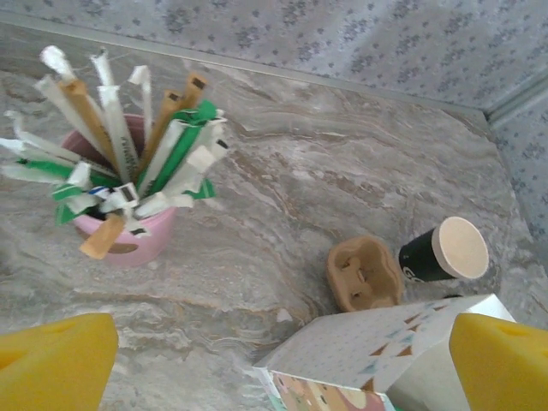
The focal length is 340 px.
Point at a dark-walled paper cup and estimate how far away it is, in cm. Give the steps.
Location: (451, 252)
Edge pixels: (441, 223), (444, 279)
Size in pixels = √((444 - 441)² + (279 - 223)²) = 56 px
Physical size ≈ 7.8 cm
Depth = focal length · physical size / size in pixels = 340 · 7.8 / 56 = 47.4 cm
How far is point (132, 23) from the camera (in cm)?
51.8
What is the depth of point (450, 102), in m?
0.801
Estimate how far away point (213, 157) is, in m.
0.250
